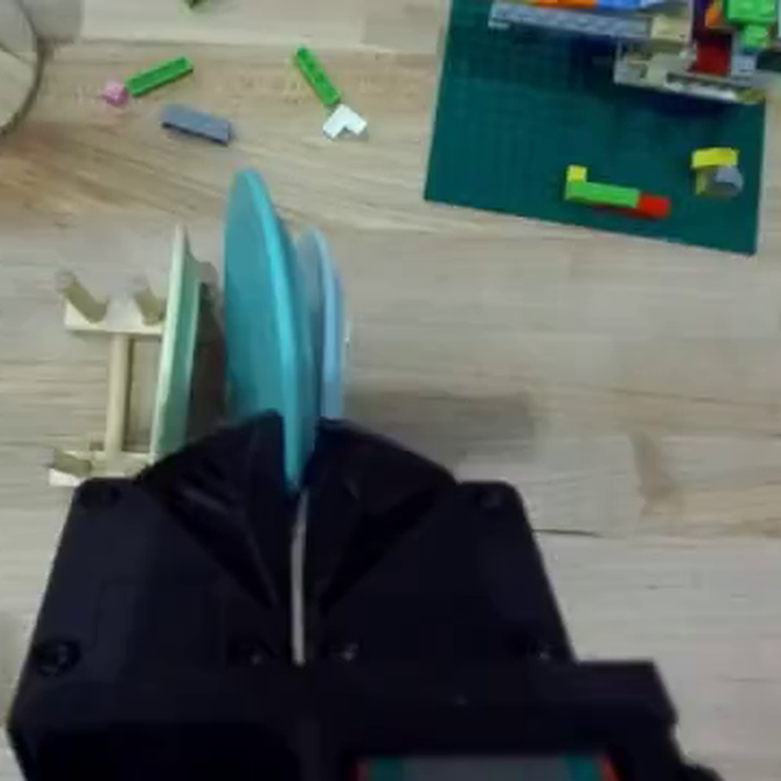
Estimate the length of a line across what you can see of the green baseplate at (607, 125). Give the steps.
True size ≈ 15.9 cm
Edge pixels: (439, 97), (762, 152)
Size in pixels = √((762 − 439)² + (152 − 97)²) = 328 px
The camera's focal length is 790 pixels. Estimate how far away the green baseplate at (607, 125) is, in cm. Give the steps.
Depth = focal length × true size ÷ size in pixels = 790 × 15.9 ÷ 328 = 38.3 cm
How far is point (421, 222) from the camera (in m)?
0.377
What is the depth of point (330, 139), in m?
0.382
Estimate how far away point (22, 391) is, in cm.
35.8
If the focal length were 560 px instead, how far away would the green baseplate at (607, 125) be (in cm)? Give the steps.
Depth = focal length × true size ÷ size in pixels = 560 × 15.9 ÷ 328 = 27.1 cm
